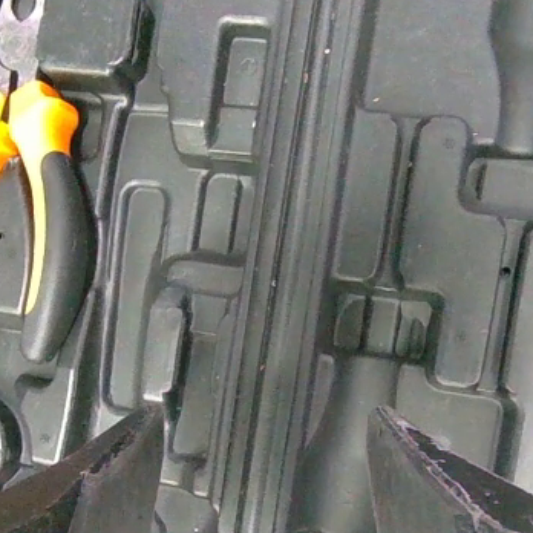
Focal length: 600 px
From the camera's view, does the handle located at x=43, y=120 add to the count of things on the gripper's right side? no
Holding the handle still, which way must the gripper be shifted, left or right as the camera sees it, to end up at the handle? left
